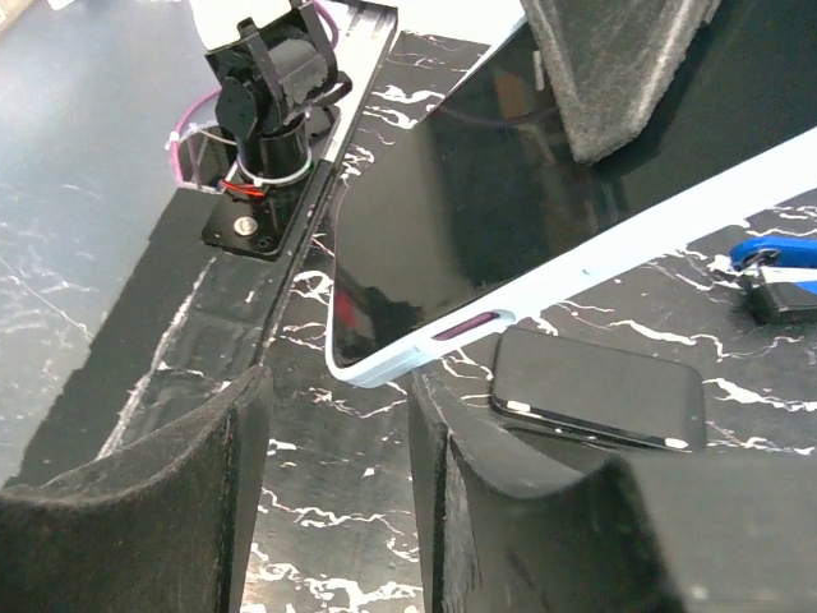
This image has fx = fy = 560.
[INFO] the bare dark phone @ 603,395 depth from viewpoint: 39.3 cm
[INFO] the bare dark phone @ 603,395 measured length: 14.5 cm
